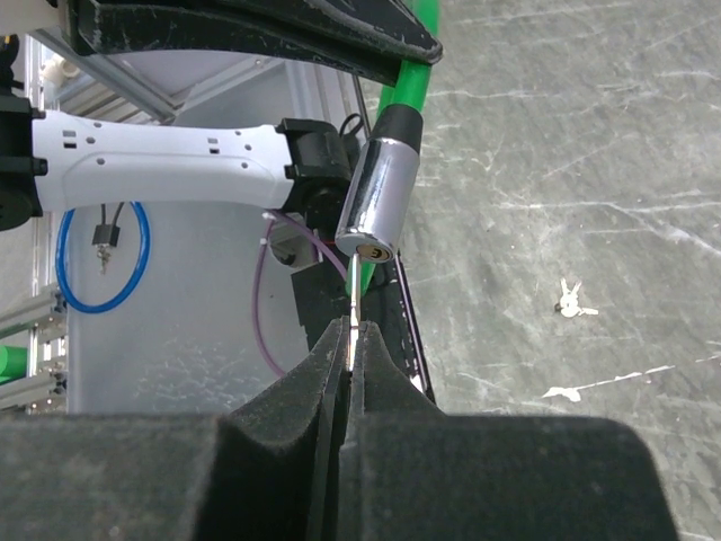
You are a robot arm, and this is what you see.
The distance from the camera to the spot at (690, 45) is 0.479 metres.
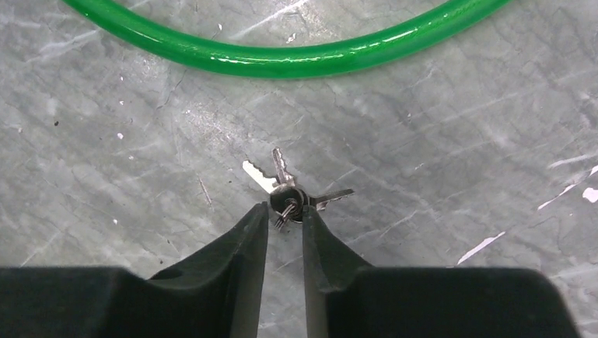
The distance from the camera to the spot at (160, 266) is 0.173 metres.
